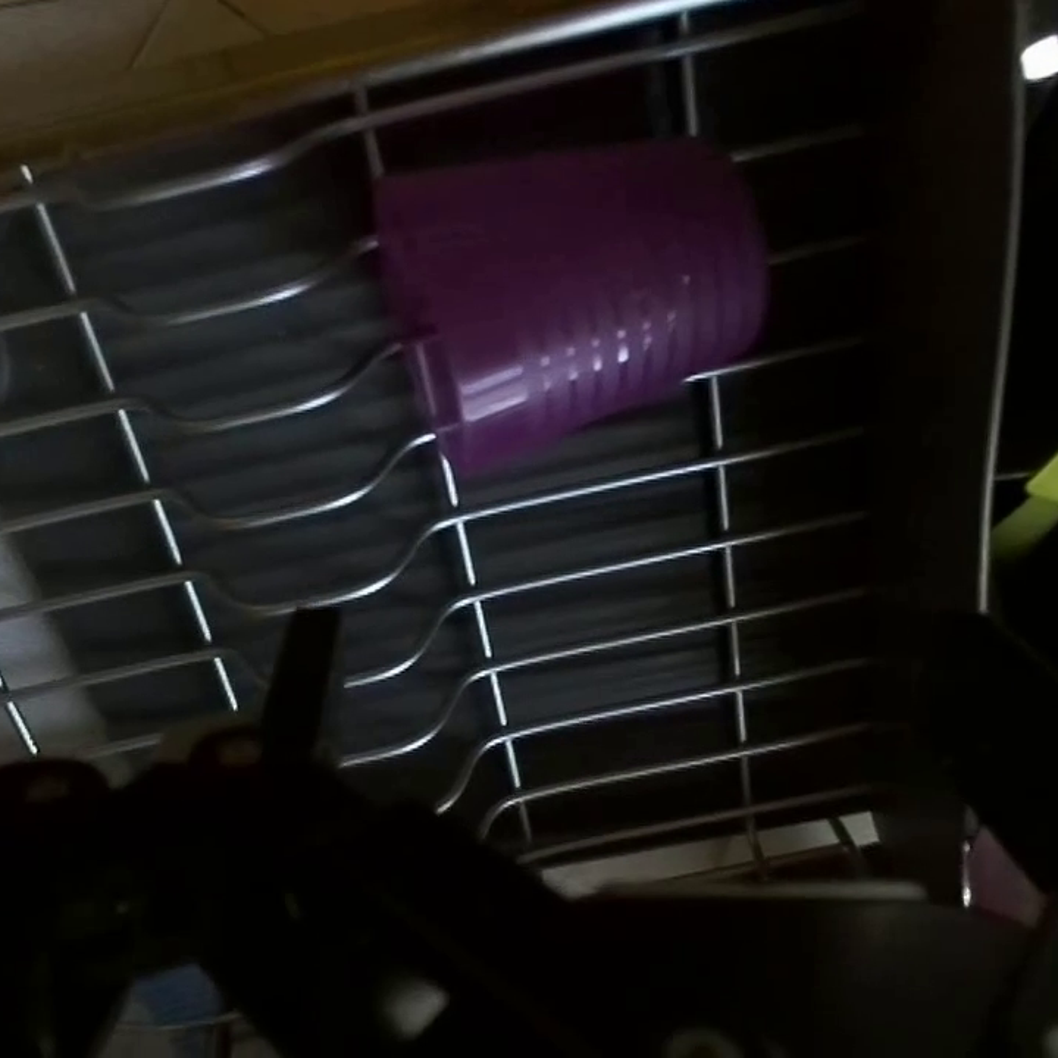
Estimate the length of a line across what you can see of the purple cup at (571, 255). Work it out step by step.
Real span ≈ 6.6 cm
Endpoints: (536, 154), (627, 412)
Apparent span = √((627 - 536)² + (412 - 154)²) = 274 px
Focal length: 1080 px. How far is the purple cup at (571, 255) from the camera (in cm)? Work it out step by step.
Distance = focal length × real span / apparent span = 1080 × 6.6 / 274 = 26.0 cm
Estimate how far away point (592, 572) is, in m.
0.36
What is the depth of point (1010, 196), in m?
0.20
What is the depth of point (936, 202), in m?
0.24
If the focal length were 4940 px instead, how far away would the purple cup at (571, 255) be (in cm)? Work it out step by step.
Distance = focal length × real span / apparent span = 4940 × 6.6 / 274 = 119.0 cm
